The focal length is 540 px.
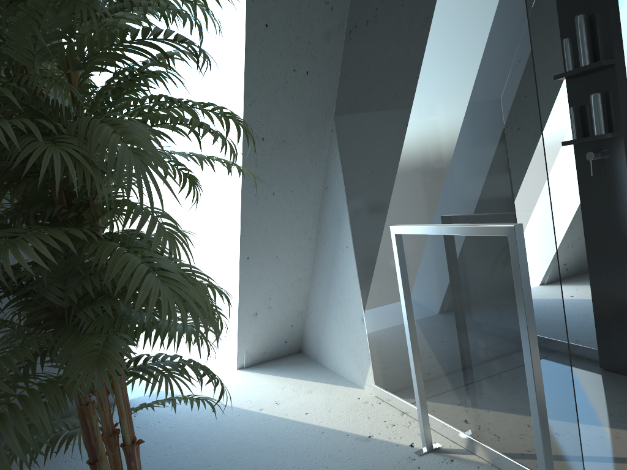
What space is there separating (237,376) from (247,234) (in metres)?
1.01

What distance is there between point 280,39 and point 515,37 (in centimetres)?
104

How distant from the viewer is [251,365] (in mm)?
3440

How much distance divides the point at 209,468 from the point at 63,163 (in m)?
1.51

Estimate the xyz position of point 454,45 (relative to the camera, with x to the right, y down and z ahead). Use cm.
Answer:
(44, -59, 169)

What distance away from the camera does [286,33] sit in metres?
2.20

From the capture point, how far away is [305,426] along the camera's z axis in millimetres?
2427

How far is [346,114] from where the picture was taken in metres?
2.42

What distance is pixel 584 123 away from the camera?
240 centimetres

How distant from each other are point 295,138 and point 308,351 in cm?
149

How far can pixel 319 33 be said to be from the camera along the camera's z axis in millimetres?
2259

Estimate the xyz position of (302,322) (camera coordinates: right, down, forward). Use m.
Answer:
(-0.07, 0.55, 3.40)

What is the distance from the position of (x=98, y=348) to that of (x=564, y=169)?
228 centimetres

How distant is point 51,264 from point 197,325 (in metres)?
0.35

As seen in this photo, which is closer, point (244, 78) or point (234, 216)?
point (244, 78)

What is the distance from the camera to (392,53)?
2.00 metres

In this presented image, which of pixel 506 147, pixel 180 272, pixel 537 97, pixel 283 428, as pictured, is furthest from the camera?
pixel 283 428

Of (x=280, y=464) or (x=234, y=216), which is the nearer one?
(x=280, y=464)

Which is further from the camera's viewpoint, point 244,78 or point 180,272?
point 244,78

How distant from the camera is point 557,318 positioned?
1.50 metres

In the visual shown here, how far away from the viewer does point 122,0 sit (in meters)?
1.36

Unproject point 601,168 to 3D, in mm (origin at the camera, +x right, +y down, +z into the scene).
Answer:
(1253, -289, 2362)

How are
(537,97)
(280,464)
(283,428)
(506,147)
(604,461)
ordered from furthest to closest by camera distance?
(283,428) → (280,464) → (604,461) → (506,147) → (537,97)
